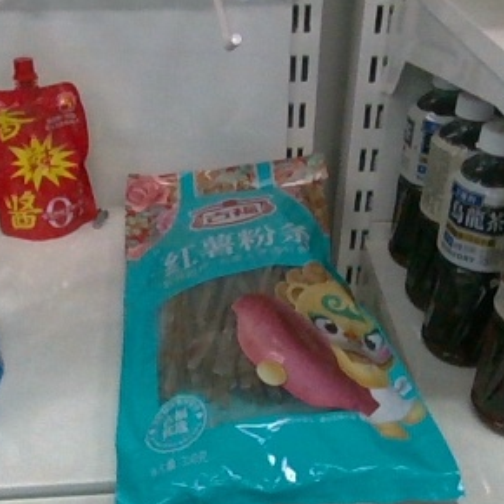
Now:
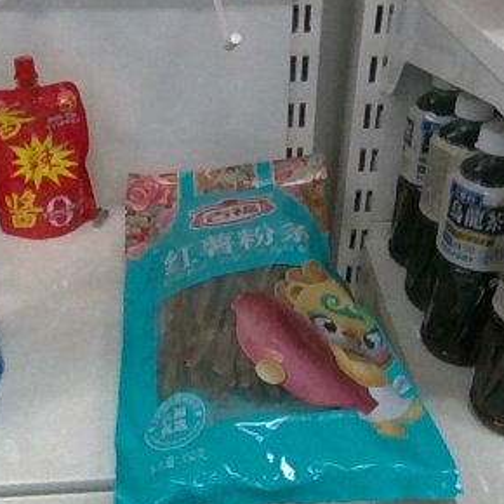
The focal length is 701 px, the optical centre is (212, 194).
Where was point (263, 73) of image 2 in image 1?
[263, 74]
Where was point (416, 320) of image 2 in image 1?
[417, 321]
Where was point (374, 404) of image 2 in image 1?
[375, 405]
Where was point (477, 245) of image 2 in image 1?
[478, 246]
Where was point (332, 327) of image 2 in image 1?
[333, 328]
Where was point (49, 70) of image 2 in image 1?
[48, 71]
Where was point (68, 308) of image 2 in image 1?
[68, 309]
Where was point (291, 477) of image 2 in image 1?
[292, 479]
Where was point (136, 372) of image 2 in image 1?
[136, 374]
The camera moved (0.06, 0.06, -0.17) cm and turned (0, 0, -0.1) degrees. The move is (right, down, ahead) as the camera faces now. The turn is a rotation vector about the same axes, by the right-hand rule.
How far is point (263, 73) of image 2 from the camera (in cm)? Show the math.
In image 1: (263, 74)
Lens distortion: small
Without the rotation = (263, 74) rotated by (0, 0, 0.1) degrees = (263, 74)
Shift in y = 74 - 73 = 1 px, too small to triangulate
Estimated depth: about 67.8 cm
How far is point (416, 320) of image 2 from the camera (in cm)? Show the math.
In image 1: (417, 321)
Lens distortion: small
Without the rotation = (417, 321) rotated by (0, 0, 0.1) degrees = (417, 321)
Shift in x = 417 - 416 = 1 px, too small to triangulate
Estimated depth: about 65.0 cm
